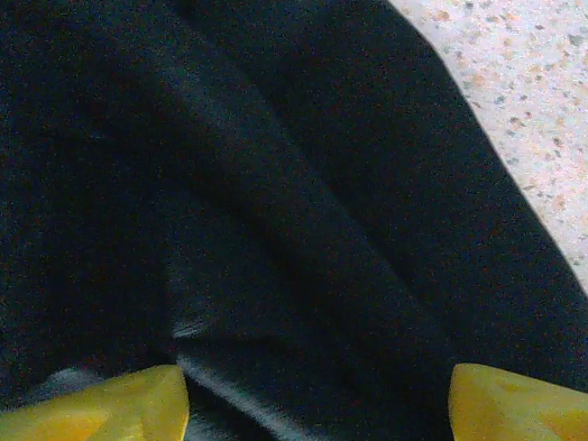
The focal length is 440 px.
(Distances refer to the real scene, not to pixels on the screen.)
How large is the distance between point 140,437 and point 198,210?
59mm

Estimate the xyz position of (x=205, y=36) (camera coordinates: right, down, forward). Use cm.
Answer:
(-2.7, -5.6, 13.5)

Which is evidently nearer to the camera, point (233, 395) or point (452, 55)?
point (233, 395)

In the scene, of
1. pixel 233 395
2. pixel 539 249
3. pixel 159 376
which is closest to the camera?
pixel 159 376

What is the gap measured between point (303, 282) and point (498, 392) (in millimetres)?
54

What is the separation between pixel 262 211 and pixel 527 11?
10.9cm

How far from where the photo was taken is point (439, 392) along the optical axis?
111 millimetres

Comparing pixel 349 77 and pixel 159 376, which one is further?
pixel 349 77

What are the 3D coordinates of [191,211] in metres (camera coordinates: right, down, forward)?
(-0.027, -0.002, 0.118)

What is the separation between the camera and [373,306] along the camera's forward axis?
0.11 meters

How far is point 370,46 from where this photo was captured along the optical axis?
13.4 cm

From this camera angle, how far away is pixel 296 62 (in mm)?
134

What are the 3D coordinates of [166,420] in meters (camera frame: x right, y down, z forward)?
(-0.025, 0.039, 0.085)

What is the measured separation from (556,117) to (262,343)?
116mm

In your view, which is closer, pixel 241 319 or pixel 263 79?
pixel 241 319

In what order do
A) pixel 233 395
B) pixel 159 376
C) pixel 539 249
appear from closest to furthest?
pixel 159 376 < pixel 233 395 < pixel 539 249

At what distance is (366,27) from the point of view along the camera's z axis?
0.440ft

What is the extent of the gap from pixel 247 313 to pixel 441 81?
0.09 m

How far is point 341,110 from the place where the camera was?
135 millimetres

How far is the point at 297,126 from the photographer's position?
135 mm

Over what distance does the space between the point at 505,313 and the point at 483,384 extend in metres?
0.06

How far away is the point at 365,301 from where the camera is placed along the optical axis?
11.3cm

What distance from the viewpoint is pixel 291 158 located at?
0.12m
